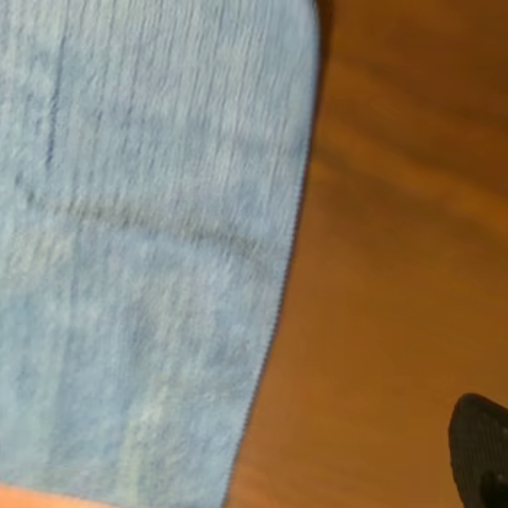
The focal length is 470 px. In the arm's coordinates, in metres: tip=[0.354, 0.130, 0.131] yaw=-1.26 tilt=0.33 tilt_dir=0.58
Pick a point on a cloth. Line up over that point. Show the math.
Cloth: pixel (31, 169)
Spot straight below the gripper: (242, 300)
Error right in the image ≈ -0.107 m
Error up in the image ≈ 0.065 m
Image right, in the arm's axes = (cos(yaw), sin(yaw)) = (cos(-1.26), sin(-1.26)) = (0.306, -0.952)
Image up, in the arm's axes = (-sin(yaw), cos(yaw)) = (0.952, 0.306)
Move = error right × image right + error up × image up = -0.107 × (0.306, -0.952) + 0.065 × (0.952, 0.306) = (0.029, 0.122) m
New position = tip + move = (0.354, 0.130) + (0.029, 0.122) = (0.383, 0.252) m
Length of the move = √(0.029² + 0.122²) = 0.125 m
Lined up before moving (within 0.02 m)? 0.125 ≥ 0.02, so no
